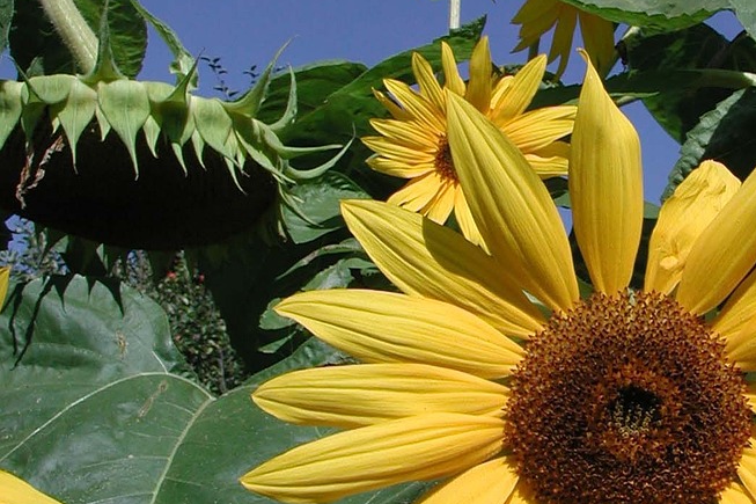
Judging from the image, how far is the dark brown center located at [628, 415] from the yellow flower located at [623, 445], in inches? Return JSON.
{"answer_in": 0.6}
